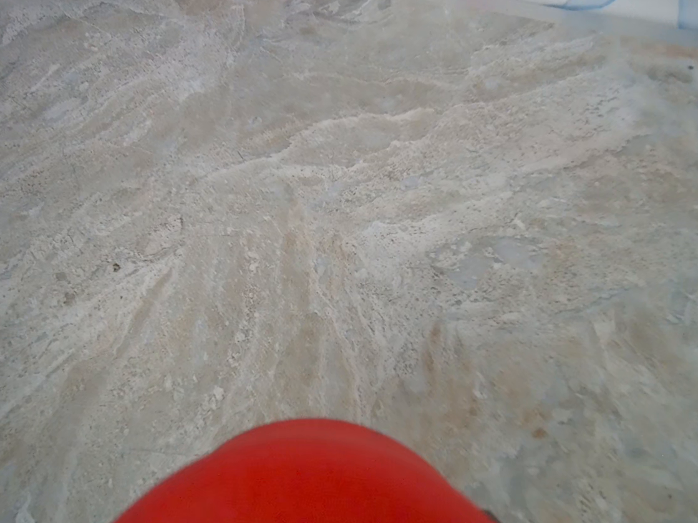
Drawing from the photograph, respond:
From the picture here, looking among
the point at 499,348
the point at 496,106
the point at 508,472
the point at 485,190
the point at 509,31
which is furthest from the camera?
the point at 509,31

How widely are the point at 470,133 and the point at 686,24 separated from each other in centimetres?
16.1

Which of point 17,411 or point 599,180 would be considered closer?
point 17,411

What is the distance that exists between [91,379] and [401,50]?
0.809ft

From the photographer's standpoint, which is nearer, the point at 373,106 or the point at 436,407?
the point at 436,407

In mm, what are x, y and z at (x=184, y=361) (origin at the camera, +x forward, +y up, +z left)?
(186, -43, 76)

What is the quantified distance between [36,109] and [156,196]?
110 mm

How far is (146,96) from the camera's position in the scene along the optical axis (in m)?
0.259

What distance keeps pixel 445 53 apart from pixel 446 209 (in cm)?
10.7

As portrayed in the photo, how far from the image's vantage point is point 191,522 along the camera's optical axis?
5.1 cm

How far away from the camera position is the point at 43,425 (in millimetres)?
172

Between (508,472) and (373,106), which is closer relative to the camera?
(508,472)

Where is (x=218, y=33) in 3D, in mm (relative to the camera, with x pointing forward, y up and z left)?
(284, 140, 88)

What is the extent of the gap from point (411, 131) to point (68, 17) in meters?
0.255

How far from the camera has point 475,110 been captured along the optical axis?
0.251m

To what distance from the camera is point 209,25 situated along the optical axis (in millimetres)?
288

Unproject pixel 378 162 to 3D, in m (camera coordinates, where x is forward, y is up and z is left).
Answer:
(0.235, 0.049, -0.015)

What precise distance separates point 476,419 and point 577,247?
0.313ft

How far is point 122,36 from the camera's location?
28.5cm

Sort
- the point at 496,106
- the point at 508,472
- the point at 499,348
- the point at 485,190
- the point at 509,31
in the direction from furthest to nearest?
the point at 509,31, the point at 496,106, the point at 485,190, the point at 499,348, the point at 508,472

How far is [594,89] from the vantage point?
25.7 cm

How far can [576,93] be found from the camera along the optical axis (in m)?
0.256

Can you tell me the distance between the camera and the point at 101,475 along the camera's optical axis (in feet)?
0.537
